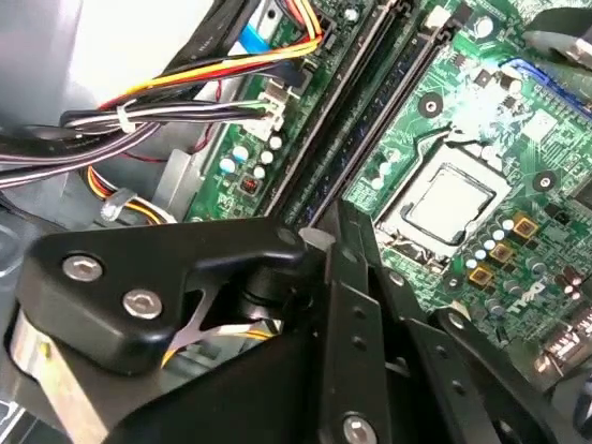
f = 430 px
Prompt: Would cropping away the right half of this picture keep the processor socket in view?
Response: no

Prompt: Which side of the image centre has room free of the processor socket, left or right?
Response: left

